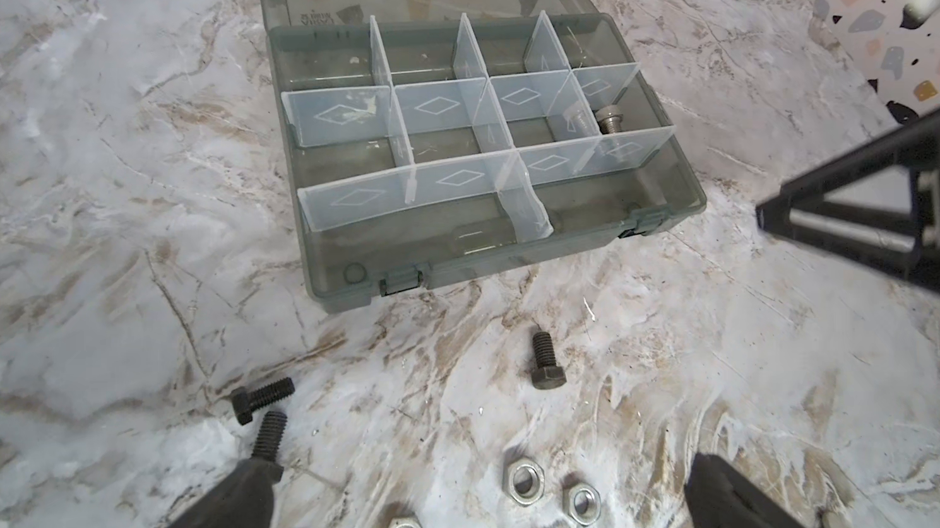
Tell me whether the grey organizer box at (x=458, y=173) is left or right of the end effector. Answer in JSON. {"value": "left"}
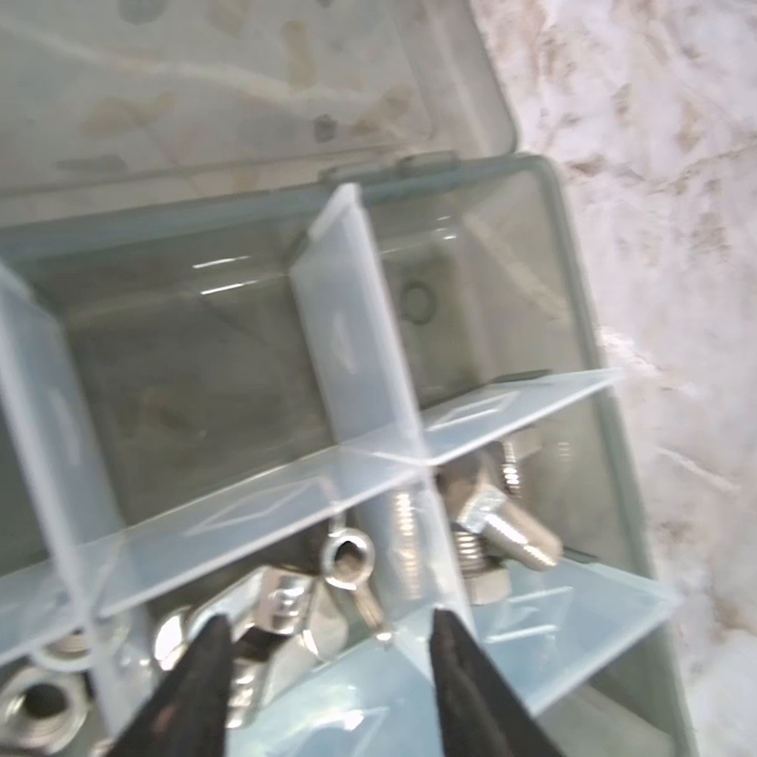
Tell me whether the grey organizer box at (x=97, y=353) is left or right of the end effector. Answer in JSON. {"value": "left"}
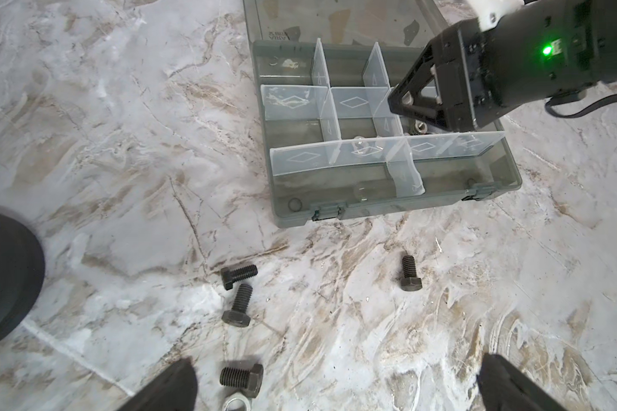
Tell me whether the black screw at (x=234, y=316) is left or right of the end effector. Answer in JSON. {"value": "left"}
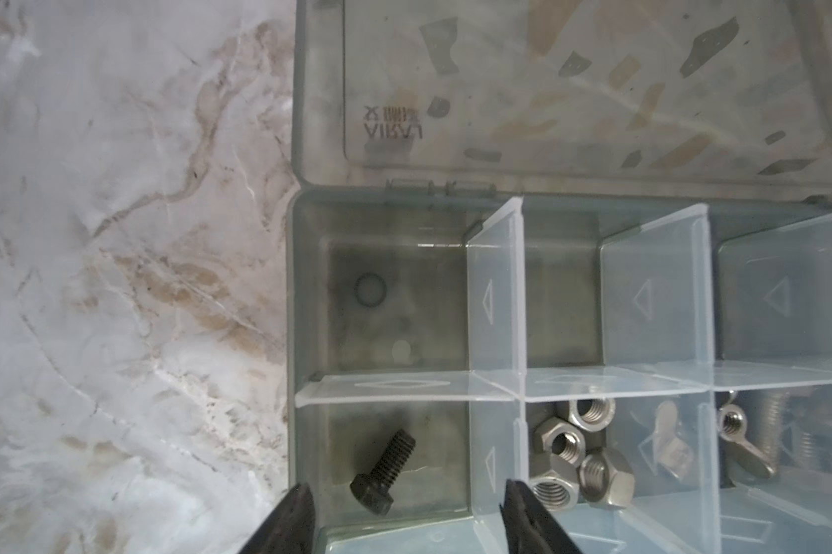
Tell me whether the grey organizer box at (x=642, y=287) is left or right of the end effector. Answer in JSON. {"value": "right"}
